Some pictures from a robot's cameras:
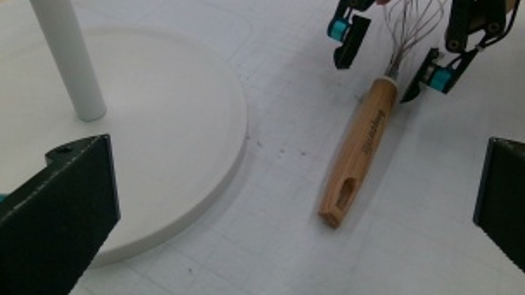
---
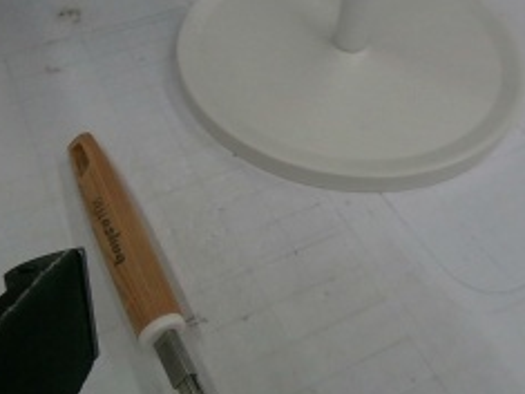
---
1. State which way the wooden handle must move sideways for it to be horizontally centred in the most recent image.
right
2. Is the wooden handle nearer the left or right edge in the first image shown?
right
